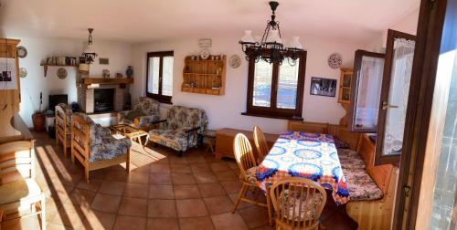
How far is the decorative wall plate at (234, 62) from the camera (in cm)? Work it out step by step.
Endpoints: (235, 54), (235, 68)
True size ≈ 25.6 cm
Size in pixels = 68 - 54 = 14 px
Focal length ≈ 290 px
Depth = focal length · true size / size in pixels = 290 · 25.6 / 14 = 530.3 cm
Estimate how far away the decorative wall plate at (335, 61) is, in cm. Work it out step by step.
Endpoints: (334, 52), (334, 69)
True size ≈ 25.3 cm
Size in pixels = 69 - 52 = 17 px
Depth = focal length · true size / size in pixels = 290 · 25.3 / 17 = 431.6 cm
